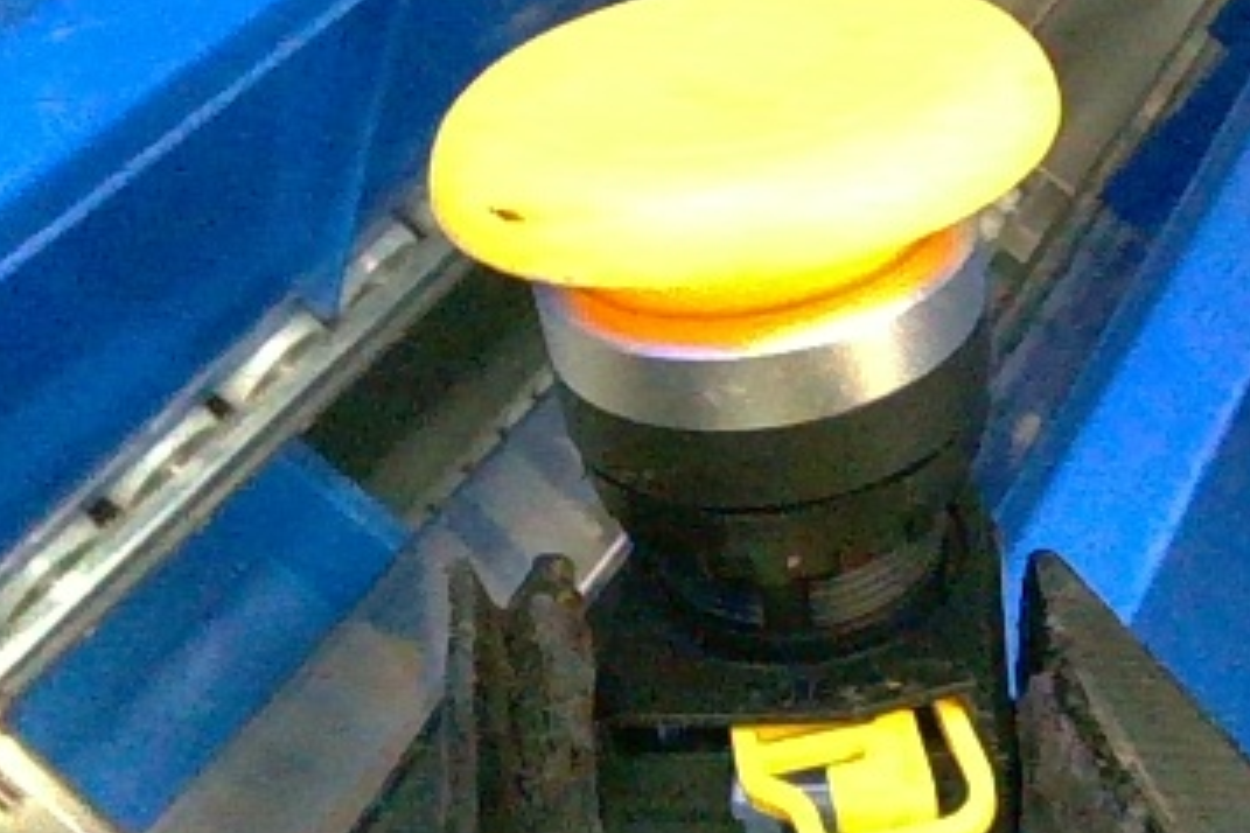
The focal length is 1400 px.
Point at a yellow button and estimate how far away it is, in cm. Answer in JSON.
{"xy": [712, 148], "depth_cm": 7.9}
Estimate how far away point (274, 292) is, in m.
0.328
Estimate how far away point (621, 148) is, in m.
0.080
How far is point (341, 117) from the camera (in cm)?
26.2
